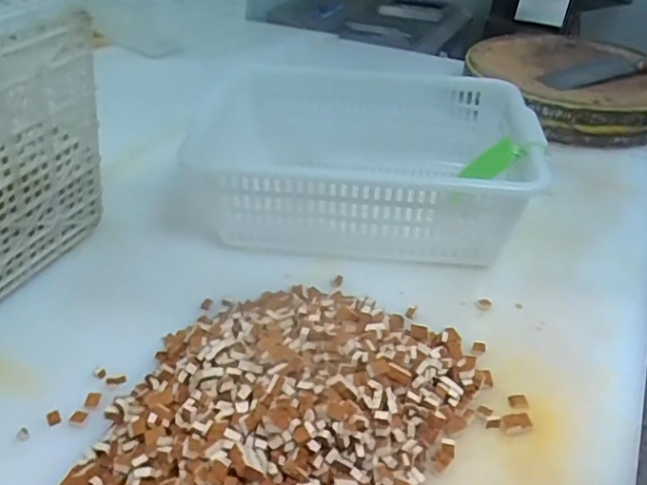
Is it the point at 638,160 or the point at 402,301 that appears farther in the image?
the point at 638,160

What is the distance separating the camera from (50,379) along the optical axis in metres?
0.615

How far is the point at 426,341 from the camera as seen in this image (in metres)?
0.635

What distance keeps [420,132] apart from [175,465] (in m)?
0.604

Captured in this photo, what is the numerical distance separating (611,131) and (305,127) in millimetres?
483

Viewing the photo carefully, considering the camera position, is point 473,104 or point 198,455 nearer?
point 198,455

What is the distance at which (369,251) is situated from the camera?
748 millimetres

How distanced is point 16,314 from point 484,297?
1.747ft

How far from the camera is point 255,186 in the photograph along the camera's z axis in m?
0.694

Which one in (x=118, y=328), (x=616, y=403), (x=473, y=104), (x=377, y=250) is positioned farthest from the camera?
(x=473, y=104)

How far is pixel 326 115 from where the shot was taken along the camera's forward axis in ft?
3.005

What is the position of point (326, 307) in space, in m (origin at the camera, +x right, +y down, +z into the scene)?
(0.004, 0.071, 0.653)

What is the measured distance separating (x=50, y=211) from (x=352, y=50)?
2.328 ft

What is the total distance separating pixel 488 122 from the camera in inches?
34.30

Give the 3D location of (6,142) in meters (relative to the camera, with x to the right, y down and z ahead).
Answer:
(-0.312, -0.099, 0.606)

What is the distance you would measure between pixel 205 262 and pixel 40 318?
0.629ft

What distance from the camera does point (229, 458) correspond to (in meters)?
0.491

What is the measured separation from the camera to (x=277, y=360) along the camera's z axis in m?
0.563

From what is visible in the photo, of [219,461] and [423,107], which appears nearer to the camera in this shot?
[219,461]

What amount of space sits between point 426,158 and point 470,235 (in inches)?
8.47

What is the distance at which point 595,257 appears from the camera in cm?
75.8

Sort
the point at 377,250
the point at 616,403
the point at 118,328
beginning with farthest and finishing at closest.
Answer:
1. the point at 377,250
2. the point at 118,328
3. the point at 616,403

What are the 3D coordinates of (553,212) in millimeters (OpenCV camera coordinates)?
(315, -41, 807)
